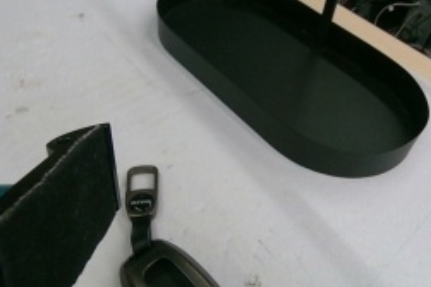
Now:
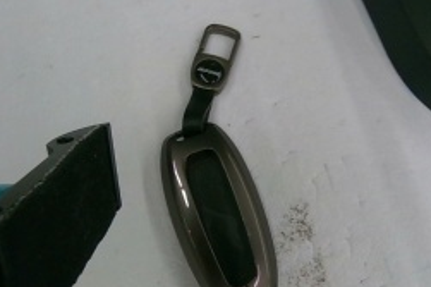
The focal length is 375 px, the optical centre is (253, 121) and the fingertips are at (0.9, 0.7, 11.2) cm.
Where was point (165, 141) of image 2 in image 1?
[121, 269]
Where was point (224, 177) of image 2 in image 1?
[182, 278]
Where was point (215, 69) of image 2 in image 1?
[145, 198]
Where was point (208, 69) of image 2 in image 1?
[139, 200]
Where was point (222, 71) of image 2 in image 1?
[151, 198]
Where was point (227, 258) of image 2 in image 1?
out of view
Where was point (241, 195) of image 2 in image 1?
out of view
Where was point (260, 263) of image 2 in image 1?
out of view
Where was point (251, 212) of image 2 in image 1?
out of view
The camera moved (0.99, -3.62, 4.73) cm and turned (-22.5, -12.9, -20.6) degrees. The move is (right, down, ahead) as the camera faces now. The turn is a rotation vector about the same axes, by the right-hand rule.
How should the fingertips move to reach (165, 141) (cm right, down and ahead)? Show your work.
In image 1: (121, 269)
Lens distortion: small
Without the rotation = (121, 269) rotated by (22.5, 12.9, 20.6) degrees = (200, 78)
Disparity in y = 78 - 141 = -63 px
Pixels from centre = 78 - 121 = -43 px
Depth = (focal length × move down - pixels from centre × move ahead) / disparity = (375 × (-3.62) - (-43) × 4.73) / (-63) = (-1357.5 - (-203.39)) / (-63) = -1154.11 / (-63) = 18.3 cm
Right of the camera = (x - centre x) × depth / focal length = (165 - 253) × 18.3 / 375 = -4.3 cm
Down from the camera = (y - centre y) × depth / focal length = (141 - 121) × 18.3 / 375 = 1.0 cm
Offset = (right, down, depth) - fingertips = (-4.3, 1.0, 18.3) - (0.9, 0.7, 11.2) = (-5.2, 0.3, 7.1) cm
Would closing now pinch that exact spot? no
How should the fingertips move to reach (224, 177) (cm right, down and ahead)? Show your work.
In image 1: (182, 278)
Lens distortion: small
Without the rotation = (182, 278) rotated by (22.5, 12.9, 20.6) degrees = (248, 106)
Disparity in y = 106 - 177 = -71 px
Pixels from centre = 106 - 121 = -15 px
Depth = (focal length × move down - pixels from centre × move ahead) / disparity = (375 × (-3.62) - (-15) × 4.73) / (-71) = (-1357.5 - (-70.95)) / (-71) = -1286.55 / (-71) = 18.1 cm
Right of the camera = (x - centre x) × depth / focal length = (224 - 253) × 18.1 / 375 = -1.4 cm
Down from the camera = (y - centre y) × depth / focal length = (177 - 121) × 18.1 / 375 = 2.7 cm
Offset = (right, down, depth) - fingertips = (-1.4, 2.7, 18.1) - (0.9, 0.7, 11.2) = (-2.3, 2.0, 6.9) cm
Would closing now pinch that exact spot? no
